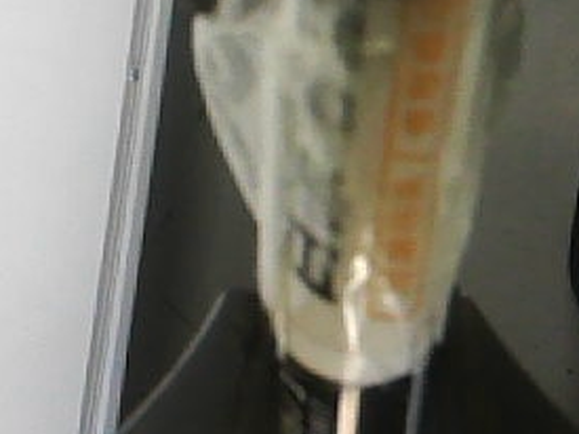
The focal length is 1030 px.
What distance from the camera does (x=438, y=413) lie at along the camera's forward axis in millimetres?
100

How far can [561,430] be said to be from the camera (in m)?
0.09

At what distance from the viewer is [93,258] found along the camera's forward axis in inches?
16.47

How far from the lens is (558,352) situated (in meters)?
1.04

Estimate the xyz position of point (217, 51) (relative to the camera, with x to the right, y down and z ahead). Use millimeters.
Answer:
(-6, -14, 87)

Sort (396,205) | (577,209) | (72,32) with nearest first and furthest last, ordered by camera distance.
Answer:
1. (396,205)
2. (72,32)
3. (577,209)

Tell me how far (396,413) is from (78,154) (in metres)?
0.32

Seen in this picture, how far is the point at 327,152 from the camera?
8.1cm

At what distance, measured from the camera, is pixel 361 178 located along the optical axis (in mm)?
81

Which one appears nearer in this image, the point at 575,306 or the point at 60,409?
the point at 60,409

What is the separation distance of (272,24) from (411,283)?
2.5 centimetres

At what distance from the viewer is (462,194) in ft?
0.28

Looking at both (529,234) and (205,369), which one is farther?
(529,234)

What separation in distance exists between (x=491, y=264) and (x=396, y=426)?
0.97 meters

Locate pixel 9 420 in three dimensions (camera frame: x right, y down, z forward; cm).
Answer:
(-10.4, 7.5, 40.2)

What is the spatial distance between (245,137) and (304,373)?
23 millimetres

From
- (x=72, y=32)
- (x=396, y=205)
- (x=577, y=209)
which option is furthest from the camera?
(x=577, y=209)

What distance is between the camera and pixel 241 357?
104mm

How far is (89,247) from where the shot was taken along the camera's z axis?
1.364ft

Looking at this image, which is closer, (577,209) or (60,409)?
(60,409)

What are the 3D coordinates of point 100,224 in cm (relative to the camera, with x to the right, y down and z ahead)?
(-7.5, 0.3, 41.7)

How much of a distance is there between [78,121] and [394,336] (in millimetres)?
326
